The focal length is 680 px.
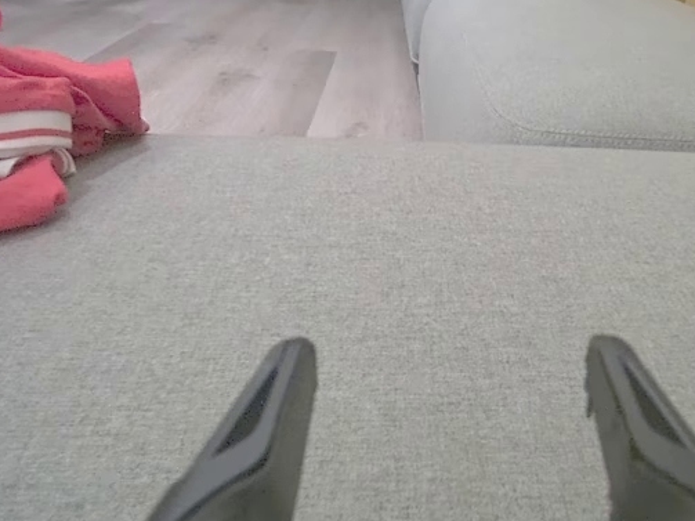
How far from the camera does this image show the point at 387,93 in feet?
6.423

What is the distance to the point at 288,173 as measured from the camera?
1.295 ft

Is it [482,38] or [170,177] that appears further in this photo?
[482,38]

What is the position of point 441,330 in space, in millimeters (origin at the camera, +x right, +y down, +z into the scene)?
(36, 27, 251)

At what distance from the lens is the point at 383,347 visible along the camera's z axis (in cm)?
24.4

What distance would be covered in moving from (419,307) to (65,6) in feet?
10.229

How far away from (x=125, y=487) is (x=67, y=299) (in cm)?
10.4

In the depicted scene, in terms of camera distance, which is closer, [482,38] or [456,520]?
[456,520]

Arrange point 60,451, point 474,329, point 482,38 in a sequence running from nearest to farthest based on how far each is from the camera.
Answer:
point 60,451, point 474,329, point 482,38

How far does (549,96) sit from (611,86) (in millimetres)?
70

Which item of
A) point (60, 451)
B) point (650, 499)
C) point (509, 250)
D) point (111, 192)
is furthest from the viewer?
point (111, 192)

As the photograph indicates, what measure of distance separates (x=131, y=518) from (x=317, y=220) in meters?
0.177

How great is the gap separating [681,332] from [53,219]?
28.7cm

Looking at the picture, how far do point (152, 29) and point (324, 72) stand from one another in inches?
32.85

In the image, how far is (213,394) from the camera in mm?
228

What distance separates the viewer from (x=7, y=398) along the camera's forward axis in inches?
9.06

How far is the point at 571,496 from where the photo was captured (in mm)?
186

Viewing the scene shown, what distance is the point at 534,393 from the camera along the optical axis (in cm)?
22.1

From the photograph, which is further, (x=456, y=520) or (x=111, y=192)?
(x=111, y=192)

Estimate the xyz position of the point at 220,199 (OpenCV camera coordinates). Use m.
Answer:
(-0.063, -0.030, 0.359)

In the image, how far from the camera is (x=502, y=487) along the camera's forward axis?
19.1cm

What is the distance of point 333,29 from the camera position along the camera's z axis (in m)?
2.723

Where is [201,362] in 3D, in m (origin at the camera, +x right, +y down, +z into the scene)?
(-0.050, 0.036, 0.241)
